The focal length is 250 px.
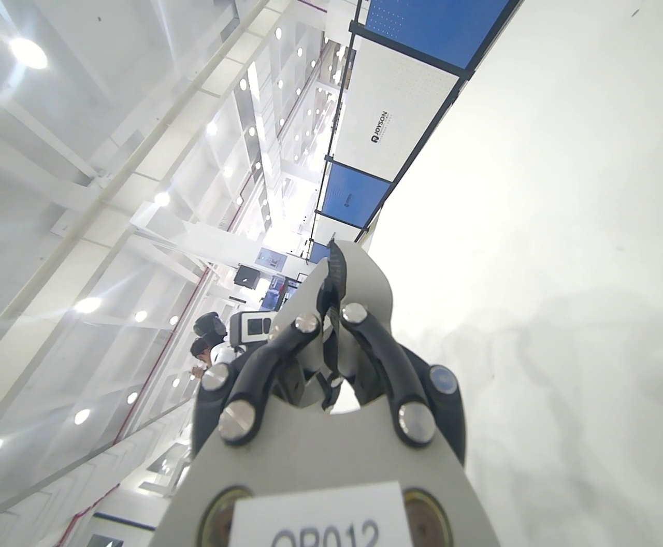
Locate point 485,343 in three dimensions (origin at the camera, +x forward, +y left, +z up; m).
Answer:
(0.168, -0.108, -0.059)

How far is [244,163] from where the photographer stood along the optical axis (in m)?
8.146

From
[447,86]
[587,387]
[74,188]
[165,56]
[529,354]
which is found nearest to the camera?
[587,387]

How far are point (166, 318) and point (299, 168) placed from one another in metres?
6.755

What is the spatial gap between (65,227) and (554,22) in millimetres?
7568

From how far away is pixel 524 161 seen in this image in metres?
0.192

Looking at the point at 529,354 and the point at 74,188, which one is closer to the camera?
the point at 529,354

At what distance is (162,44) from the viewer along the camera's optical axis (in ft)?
17.991

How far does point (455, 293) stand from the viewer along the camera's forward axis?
0.221m

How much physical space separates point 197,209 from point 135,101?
9.082 ft

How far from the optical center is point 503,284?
171 millimetres

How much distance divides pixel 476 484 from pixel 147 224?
6.716 m

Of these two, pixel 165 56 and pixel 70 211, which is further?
pixel 165 56

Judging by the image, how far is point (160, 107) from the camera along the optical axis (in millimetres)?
5933

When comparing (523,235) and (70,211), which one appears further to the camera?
(70,211)

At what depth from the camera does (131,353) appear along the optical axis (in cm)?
659.5

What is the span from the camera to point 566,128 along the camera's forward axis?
163mm

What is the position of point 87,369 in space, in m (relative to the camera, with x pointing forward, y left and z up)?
(5.606, 6.114, -2.672)

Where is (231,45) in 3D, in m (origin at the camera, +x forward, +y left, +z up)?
(6.566, 2.967, 6.132)

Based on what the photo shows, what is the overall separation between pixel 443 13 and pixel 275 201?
745.3cm

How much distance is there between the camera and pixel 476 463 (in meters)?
0.140

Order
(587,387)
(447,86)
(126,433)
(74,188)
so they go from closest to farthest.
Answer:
(587,387), (447,86), (74,188), (126,433)

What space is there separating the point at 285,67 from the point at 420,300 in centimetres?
1051.7
